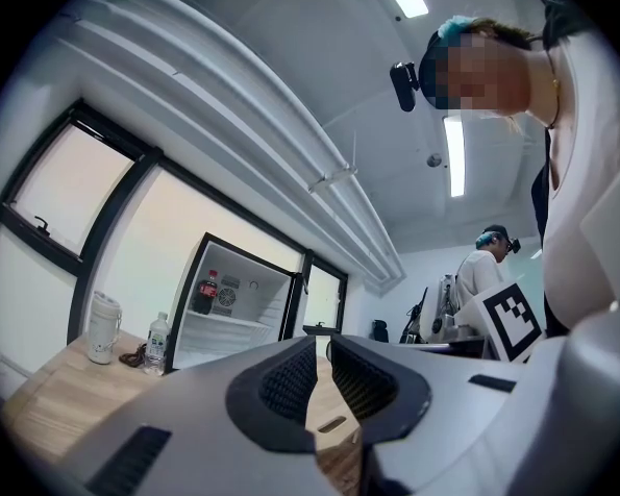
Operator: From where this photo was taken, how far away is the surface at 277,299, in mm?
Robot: around 691 mm
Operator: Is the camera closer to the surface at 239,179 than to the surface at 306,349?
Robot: no
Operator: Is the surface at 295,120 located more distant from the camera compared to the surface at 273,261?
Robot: no
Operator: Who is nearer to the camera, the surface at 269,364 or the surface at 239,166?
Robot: the surface at 269,364
